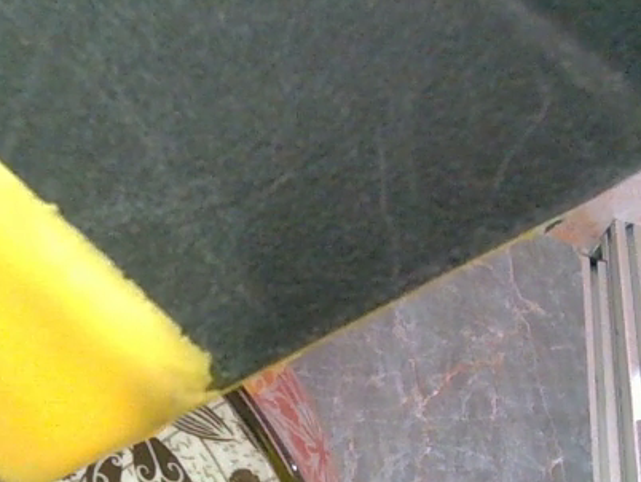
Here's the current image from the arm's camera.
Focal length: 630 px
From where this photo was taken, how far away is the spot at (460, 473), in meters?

Roughly 0.415 meters

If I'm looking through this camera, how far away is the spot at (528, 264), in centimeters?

Roughly 56.0 centimeters

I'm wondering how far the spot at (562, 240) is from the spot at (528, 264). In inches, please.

Roughly 2.2 inches

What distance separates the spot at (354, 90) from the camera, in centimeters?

Roughly 3.6 centimeters

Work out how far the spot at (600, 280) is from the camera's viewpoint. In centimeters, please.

Roughly 58.3 centimeters

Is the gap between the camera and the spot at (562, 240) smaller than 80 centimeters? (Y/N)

Y

